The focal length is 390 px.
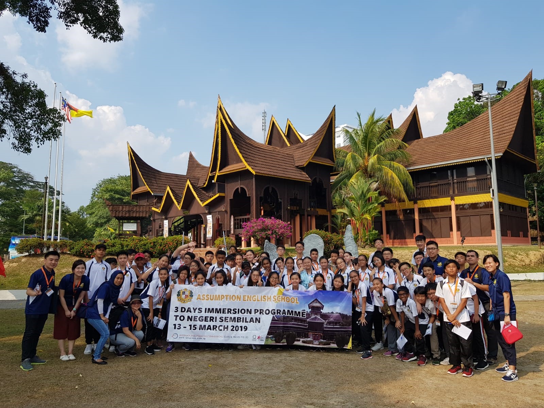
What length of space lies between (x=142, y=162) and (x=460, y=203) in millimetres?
26830

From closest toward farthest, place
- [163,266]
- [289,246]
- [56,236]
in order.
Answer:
[163,266], [289,246], [56,236]

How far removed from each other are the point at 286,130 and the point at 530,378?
28.7 m

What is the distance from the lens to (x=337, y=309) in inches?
267

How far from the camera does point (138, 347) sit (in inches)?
259

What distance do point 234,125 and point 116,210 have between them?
16176 mm

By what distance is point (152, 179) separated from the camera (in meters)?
36.1

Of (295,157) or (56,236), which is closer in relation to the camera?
(295,157)

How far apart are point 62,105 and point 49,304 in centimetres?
2479

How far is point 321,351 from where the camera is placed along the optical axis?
22.4 ft

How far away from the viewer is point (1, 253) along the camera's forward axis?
140 feet

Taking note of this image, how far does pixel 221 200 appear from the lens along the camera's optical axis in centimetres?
2612

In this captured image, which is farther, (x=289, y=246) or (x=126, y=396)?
(x=289, y=246)

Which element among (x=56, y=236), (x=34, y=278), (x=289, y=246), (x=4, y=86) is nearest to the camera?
(x=34, y=278)

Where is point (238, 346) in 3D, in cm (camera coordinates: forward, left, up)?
(708, 61, -258)

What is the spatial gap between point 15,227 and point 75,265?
156ft

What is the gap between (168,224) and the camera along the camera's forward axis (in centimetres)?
3091

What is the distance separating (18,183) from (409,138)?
5278cm

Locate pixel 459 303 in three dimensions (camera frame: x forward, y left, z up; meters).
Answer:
(5.45, -2.61, -1.38)

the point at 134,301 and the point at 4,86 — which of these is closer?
the point at 134,301

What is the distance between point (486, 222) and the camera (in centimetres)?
2495

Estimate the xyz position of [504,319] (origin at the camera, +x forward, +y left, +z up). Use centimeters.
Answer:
(538, -319, -159)

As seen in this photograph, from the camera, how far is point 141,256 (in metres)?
7.39
